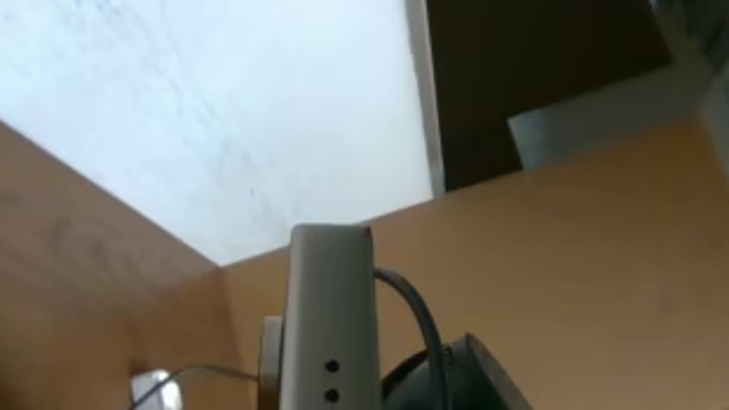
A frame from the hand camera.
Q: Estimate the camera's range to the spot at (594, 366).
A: About 105.3 centimeters
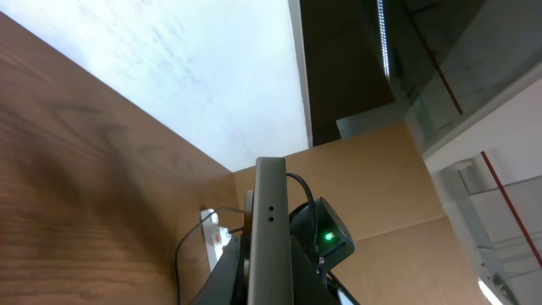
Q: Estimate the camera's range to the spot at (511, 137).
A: About 227.1 centimeters
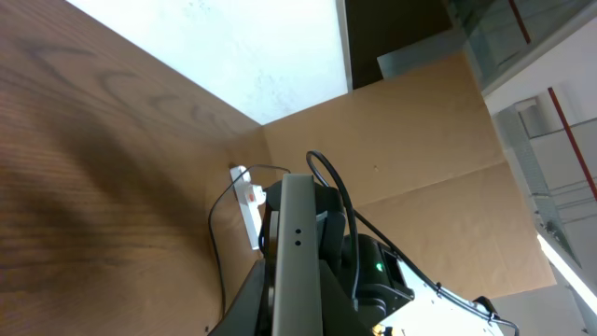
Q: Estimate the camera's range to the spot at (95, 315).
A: About 30.2 centimeters
